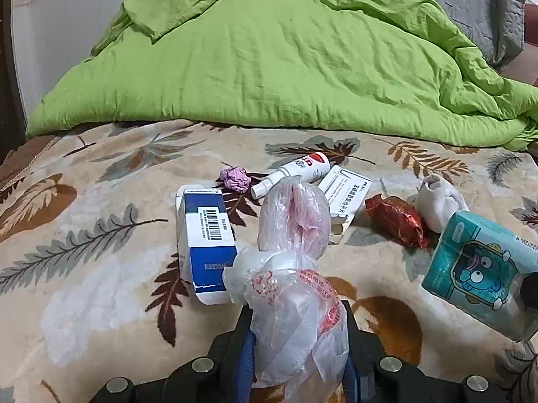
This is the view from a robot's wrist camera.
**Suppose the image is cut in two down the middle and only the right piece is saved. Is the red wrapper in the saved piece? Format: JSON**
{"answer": "yes"}

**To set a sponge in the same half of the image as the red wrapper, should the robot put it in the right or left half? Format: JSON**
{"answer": "right"}

